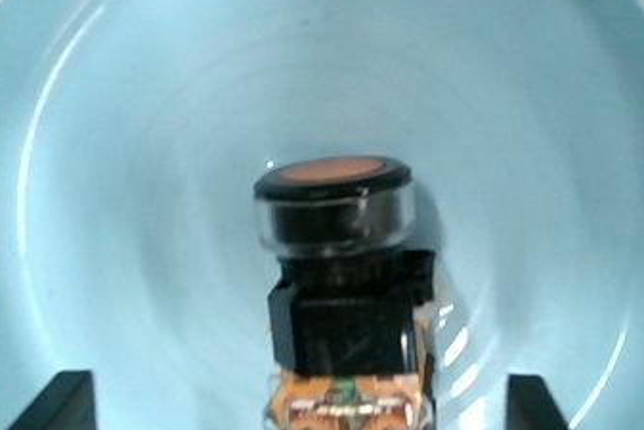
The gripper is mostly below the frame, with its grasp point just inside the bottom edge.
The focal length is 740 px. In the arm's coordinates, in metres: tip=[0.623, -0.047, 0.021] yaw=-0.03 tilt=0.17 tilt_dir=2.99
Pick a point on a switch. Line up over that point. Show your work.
Switch: at (299, 423)
Where the gripper would land: (299, 418)
Error right in the image ~ 0.001 m
Error up in the image ~ 0.001 m
Image right, in the arm's axes = (cos(yaw), sin(yaw)) = (cos(-0.03), sin(-0.03)) = (1.000, -0.030)
Image up, in the arm's axes = (-sin(yaw), cos(yaw)) = (0.030, 1.000)
Move = error right * image right + error up * image up = 0.001 * (1.000, -0.030) + 0.001 * (0.030, 1.000) = (0.001, 0.001) m
New position = tip + move = (0.623, -0.047) + (0.001, 0.001) = (0.624, -0.046) m
Distance to move = sqrt(0.001**2 + 0.001**2) = 0.001 m
Lined up already (within 0.02 m)? 0.001 < 0.02, so yes
